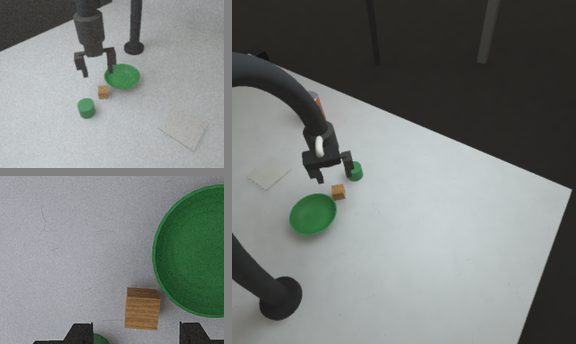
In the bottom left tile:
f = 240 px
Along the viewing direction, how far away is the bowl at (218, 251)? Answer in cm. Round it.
24
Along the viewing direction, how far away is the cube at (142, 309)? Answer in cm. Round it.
23
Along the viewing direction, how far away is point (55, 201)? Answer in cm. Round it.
25
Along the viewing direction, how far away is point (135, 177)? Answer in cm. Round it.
24
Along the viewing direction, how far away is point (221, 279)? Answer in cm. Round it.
25
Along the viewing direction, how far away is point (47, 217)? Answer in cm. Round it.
25
